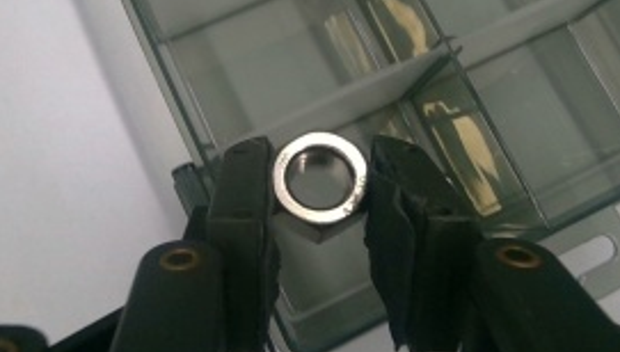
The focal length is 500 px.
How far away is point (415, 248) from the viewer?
77mm

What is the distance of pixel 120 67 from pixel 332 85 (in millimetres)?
68

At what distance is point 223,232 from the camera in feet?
0.242

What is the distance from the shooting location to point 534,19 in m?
0.131

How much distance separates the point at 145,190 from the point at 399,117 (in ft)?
0.266

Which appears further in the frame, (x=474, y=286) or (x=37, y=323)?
(x=37, y=323)

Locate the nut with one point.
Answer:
[321, 179]

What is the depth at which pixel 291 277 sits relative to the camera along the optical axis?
150 millimetres

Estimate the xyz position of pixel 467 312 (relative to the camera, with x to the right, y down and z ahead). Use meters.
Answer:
(0.023, 0.020, 0.077)

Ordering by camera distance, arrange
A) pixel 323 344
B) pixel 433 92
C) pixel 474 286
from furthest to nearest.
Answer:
1. pixel 433 92
2. pixel 323 344
3. pixel 474 286

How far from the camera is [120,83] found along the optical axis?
0.151 m

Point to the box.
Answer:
(525, 44)

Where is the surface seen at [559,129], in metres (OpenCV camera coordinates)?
(0.079, -0.015, 0.163)

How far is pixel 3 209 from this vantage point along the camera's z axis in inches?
5.63

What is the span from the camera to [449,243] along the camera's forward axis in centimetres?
7.6

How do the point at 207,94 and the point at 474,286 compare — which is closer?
the point at 474,286

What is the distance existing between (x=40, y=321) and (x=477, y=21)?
164mm

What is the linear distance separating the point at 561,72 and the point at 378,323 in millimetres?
111

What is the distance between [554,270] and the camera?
2.71 inches
